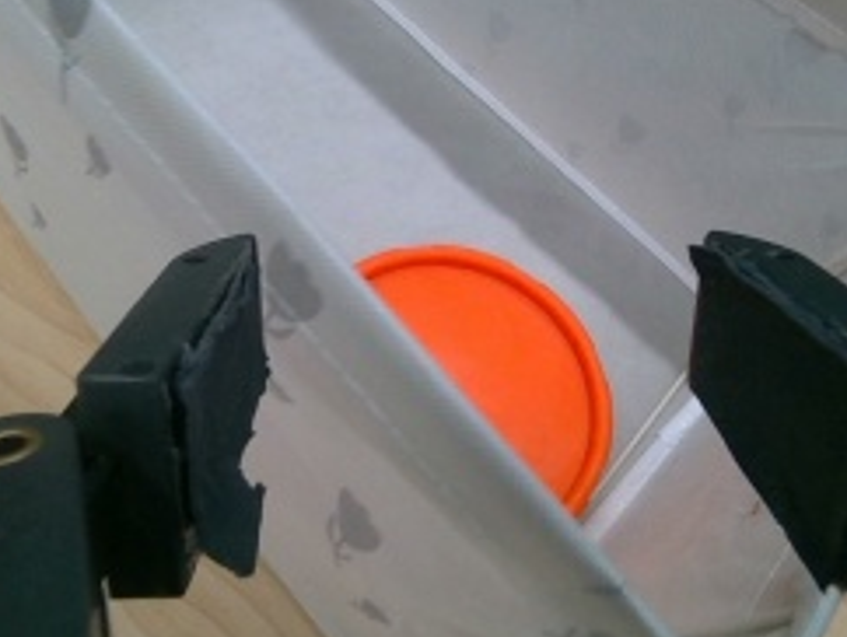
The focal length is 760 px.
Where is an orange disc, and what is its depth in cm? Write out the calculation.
Location: (554, 397)
Opposite edges: (426, 248), (607, 453)
Apparent size = √((607 - 426)² + (453 - 248)²) = 273 px
Real size ≈ 12.0 cm
Distance from the camera = focal length × real size / apparent size = 760 × 12.0 / 273 = 33.4 cm
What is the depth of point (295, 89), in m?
0.448
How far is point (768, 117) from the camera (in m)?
0.363
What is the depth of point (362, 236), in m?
0.401
